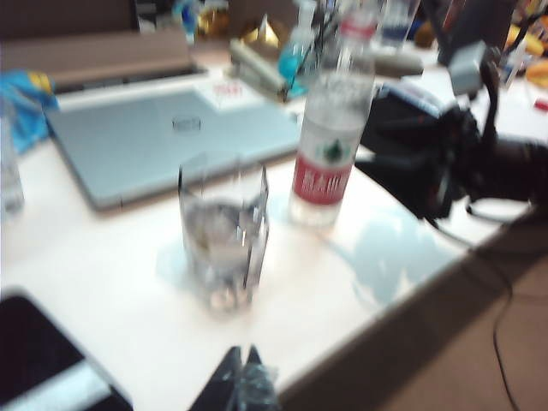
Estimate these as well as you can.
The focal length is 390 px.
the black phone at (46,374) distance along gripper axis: 125 mm.
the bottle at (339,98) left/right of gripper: Right.
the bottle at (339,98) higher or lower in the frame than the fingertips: Higher.
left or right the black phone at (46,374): Left.
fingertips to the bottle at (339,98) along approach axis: 302 mm.
